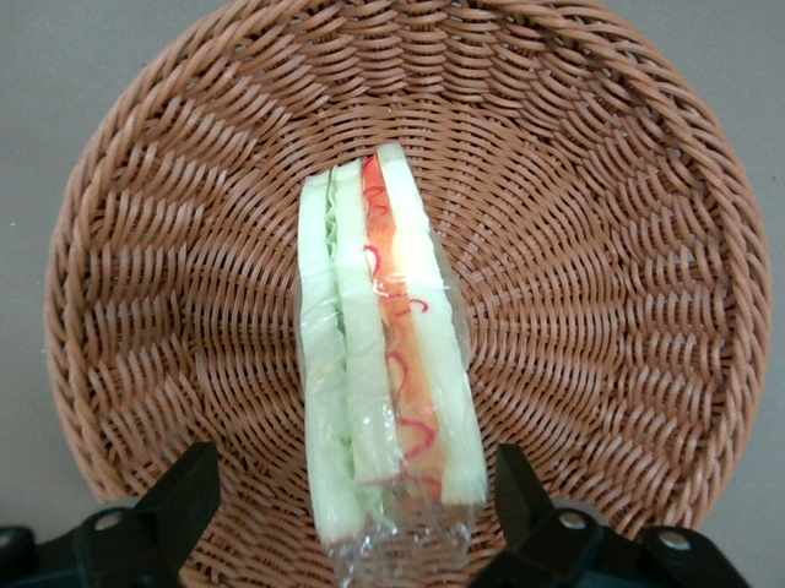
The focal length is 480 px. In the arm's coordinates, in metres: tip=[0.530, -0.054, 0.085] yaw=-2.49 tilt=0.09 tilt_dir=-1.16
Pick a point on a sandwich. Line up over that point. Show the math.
Sandwich: pixel (384, 368)
Going straight down, the gripper lands at: (360, 452)
Error right in the image ≈ 0.009 m
Error up in the image ≈ 0.035 m
Image right, in the arm's axes = (cos(yaw), sin(yaw)) = (cos(-2.49), sin(-2.49)) = (-0.795, -0.606)
Image up, in the arm's axes = (-sin(yaw), cos(yaw)) = (0.606, -0.795)
Move = error right × image right + error up × image up = 0.009 × (-0.795, -0.606) + 0.035 × (0.606, -0.795) = (0.014, -0.033) m
New position = tip + move = (0.530, -0.054) + (0.014, -0.033) = (0.544, -0.087) m
Length of the move = √(0.014² + (-0.033)²) = 0.036 m
Already lined up (within 0.02 m)? 0.036 ≥ 0.02, so no
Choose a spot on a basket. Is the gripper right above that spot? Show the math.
Basket: pixel (613, 245)
Going straight down, the gripper lands at: (360, 452)
Error right in the image ≈ 0.120 m
Error up in the image ≈ 0.072 m
Image right, in the arm's axes = (cos(yaw), sin(yaw)) = (cos(-2.49), sin(-2.49)) = (-0.795, -0.606)
Image up, in the arm's axes = (-sin(yaw), cos(yaw)) = (0.606, -0.795)
Move = error right × image right + error up × image up = 0.120 × (-0.795, -0.606) + 0.072 × (0.606, -0.795) = (-0.052, -0.130) m
New position = tip + move = (0.530, -0.054) + (-0.052, -0.130) = (0.478, -0.184) m
Length of the move = √((-0.052)² + (-0.130)²) = 0.140 m
Lined up (within 0.02 m)? 0.140 ≥ 0.02, so no
